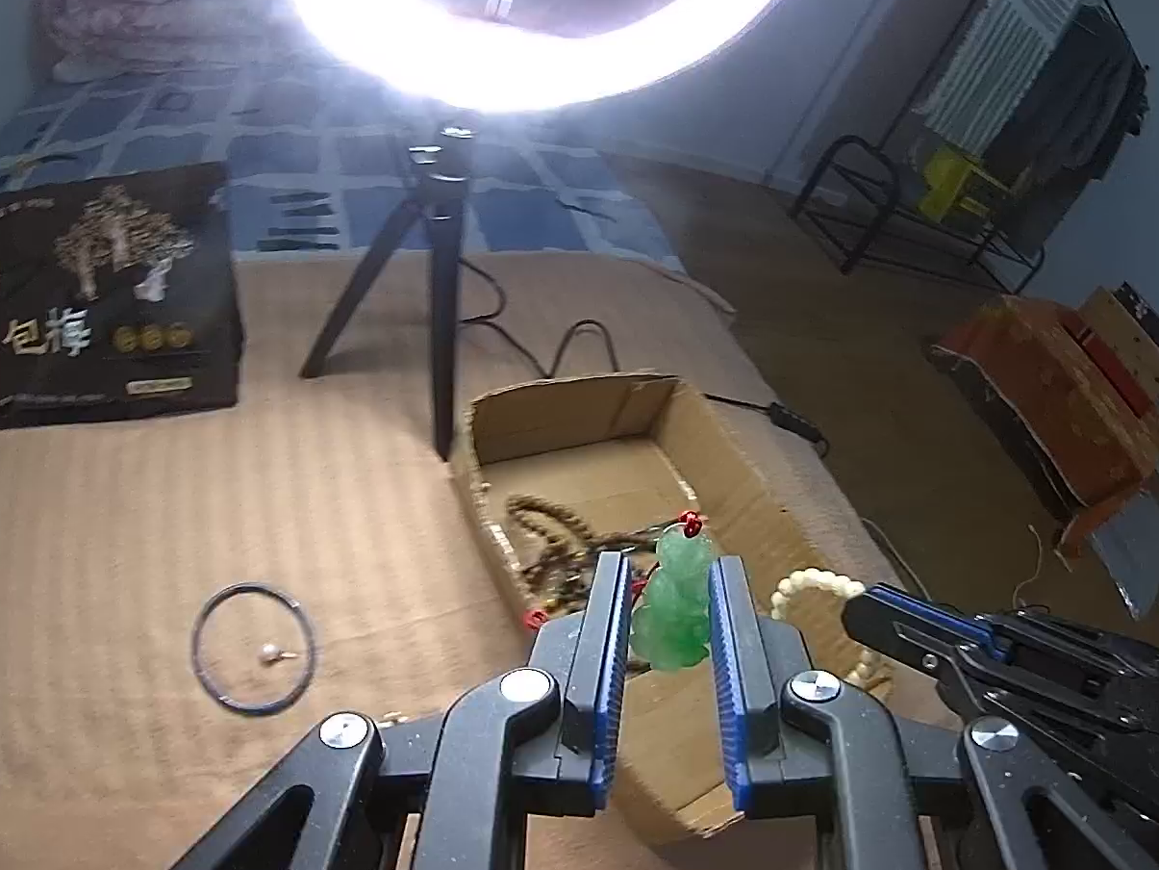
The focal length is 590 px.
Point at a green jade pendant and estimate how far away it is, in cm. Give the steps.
Position in the image: (675, 619)
Endpoints: (667, 671), (681, 523)
Apparent size = √((681 - 667)² + (671 - 523)²) = 149 px
True size ≈ 3.1 cm
Depth = focal length · true size / apparent size = 590 · 3.1 / 149 = 12.3 cm
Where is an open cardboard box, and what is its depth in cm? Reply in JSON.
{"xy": [567, 412], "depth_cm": 38.4}
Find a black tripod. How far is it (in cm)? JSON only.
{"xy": [442, 268], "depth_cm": 31.6}
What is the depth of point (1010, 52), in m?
1.444
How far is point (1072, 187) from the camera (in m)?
1.853
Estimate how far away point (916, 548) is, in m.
1.033
